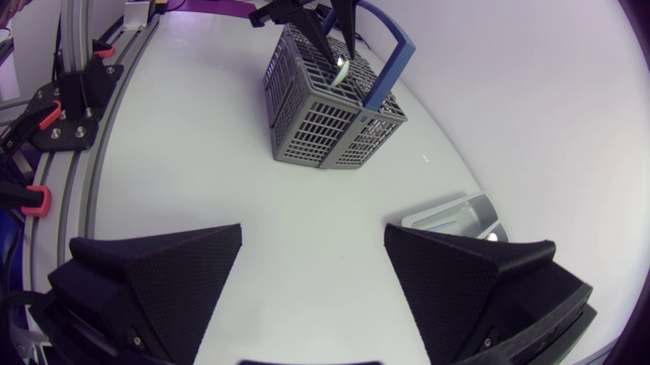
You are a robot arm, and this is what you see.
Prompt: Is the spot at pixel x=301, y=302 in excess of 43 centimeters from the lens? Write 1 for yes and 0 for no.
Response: 0

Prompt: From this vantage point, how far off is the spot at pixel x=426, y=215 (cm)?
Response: ~31.5 centimeters.

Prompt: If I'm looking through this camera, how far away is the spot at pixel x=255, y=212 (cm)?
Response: ~24.6 centimeters.

